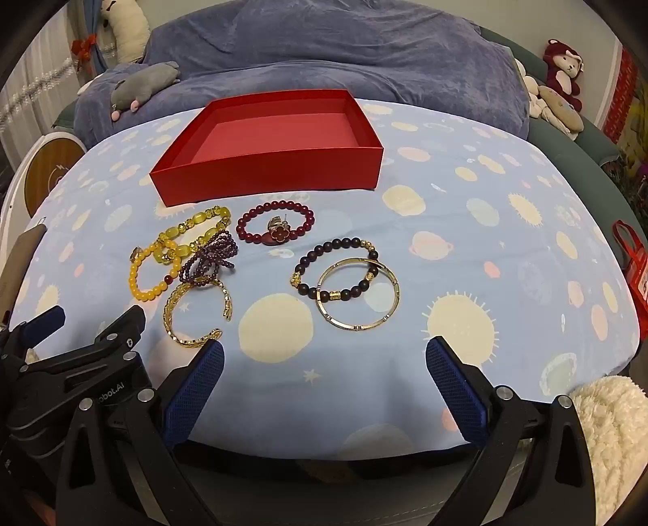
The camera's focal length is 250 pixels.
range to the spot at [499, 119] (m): 0.752
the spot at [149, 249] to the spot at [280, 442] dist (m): 0.208
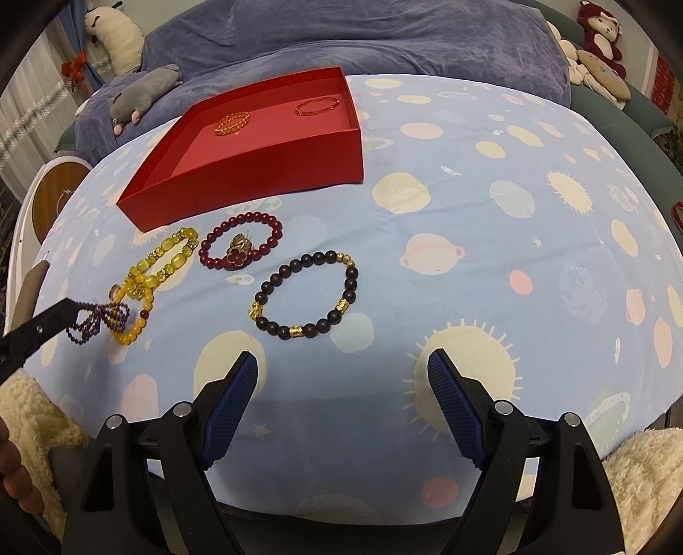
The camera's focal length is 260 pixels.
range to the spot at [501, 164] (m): 0.211
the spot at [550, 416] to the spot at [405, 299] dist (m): 0.120
